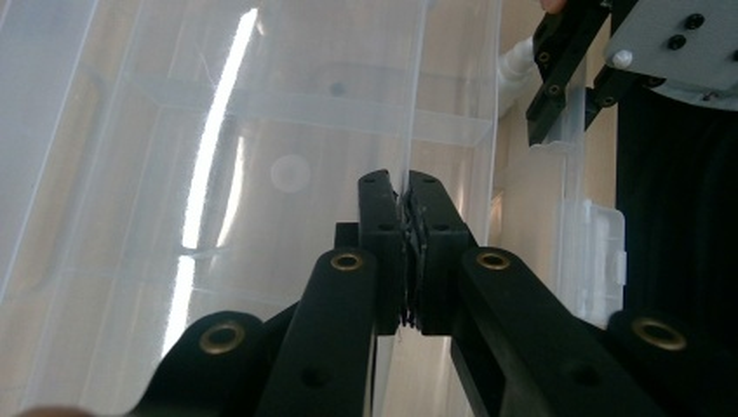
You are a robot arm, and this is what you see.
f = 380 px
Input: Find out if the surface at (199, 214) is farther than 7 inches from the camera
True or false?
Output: True.
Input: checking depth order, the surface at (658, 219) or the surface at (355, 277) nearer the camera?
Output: The surface at (355, 277).
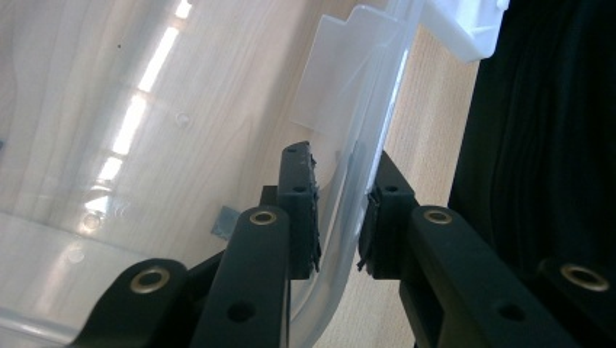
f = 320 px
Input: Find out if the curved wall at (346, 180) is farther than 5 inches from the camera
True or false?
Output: False.
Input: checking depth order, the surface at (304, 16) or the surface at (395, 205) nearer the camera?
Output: The surface at (395, 205).
